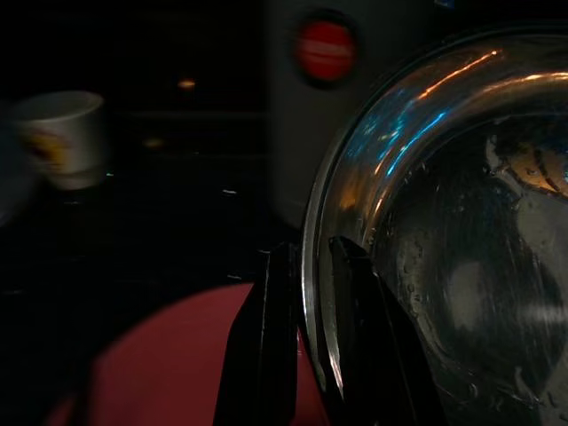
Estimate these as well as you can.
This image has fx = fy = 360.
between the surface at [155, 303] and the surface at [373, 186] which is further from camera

the surface at [155, 303]

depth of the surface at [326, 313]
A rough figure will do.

10 cm

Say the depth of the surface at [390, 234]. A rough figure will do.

14 cm

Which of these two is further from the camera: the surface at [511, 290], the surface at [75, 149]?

the surface at [75, 149]

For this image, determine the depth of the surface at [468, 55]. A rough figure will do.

13 cm

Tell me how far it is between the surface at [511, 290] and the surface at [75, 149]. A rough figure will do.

39 cm

